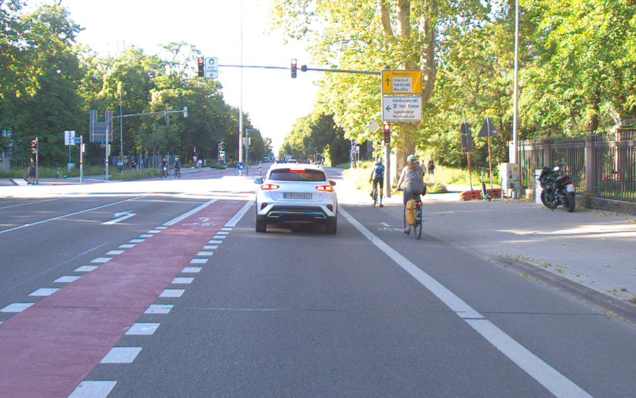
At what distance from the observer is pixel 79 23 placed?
248 ft

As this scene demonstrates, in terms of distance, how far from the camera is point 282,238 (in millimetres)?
16255

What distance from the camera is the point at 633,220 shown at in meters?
18.1

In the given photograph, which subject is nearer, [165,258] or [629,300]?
[629,300]

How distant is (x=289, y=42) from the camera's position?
37.1 metres

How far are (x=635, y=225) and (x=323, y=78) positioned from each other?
25756 millimetres

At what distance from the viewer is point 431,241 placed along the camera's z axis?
16532 mm

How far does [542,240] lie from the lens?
51.9 ft

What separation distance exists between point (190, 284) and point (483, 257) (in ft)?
19.2

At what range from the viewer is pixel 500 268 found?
39.9 feet

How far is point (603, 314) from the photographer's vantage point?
839 centimetres

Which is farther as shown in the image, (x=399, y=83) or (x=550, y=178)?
(x=399, y=83)

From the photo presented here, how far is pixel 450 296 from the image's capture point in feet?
30.6

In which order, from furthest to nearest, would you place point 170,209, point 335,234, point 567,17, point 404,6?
point 404,6 > point 170,209 > point 567,17 > point 335,234

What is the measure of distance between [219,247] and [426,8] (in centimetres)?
2565

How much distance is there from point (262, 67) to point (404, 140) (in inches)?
315

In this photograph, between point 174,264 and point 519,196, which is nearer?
point 174,264

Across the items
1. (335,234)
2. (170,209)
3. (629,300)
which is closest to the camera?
(629,300)

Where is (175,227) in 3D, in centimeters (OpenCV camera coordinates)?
(-328, 62, 1818)

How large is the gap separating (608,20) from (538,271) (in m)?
9.38

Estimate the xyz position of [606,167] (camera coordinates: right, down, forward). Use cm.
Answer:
(785, -83, 2164)

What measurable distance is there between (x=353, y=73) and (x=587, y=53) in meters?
18.2

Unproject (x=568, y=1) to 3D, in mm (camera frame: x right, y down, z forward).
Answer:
(6645, -4989, 20877)
